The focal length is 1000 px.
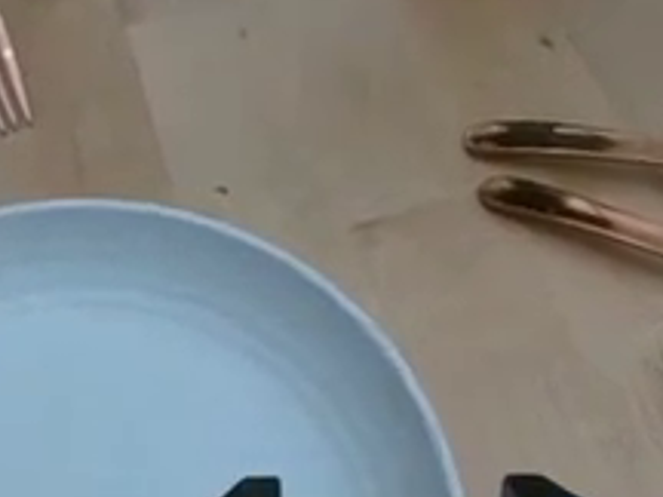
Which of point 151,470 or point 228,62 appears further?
point 228,62

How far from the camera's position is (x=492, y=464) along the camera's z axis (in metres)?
0.260

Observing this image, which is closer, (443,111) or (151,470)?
(151,470)

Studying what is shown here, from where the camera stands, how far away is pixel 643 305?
28.9 centimetres

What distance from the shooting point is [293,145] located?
316 mm

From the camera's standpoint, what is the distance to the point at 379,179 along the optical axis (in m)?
0.310

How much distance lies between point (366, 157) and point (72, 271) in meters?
0.099

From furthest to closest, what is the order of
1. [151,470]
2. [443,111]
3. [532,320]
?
[443,111], [532,320], [151,470]

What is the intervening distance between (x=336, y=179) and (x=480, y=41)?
0.076 m

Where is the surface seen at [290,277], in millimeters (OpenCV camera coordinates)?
(-11, 8, 260)

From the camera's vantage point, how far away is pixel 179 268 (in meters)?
0.269

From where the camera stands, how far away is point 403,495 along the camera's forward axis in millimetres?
239

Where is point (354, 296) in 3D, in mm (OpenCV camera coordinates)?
(6, 14, 287)

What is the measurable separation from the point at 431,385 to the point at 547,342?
36 millimetres

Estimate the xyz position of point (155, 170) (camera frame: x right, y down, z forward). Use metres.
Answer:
(-0.055, -0.024, 0.309)

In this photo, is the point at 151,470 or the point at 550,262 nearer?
the point at 151,470

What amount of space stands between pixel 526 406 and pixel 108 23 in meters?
0.189

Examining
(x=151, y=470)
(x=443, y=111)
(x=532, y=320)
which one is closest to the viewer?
(x=151, y=470)

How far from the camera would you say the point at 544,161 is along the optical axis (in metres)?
0.315

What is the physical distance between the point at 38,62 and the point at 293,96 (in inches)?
3.36

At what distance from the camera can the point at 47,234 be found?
268mm

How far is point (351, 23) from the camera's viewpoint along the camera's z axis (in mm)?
345
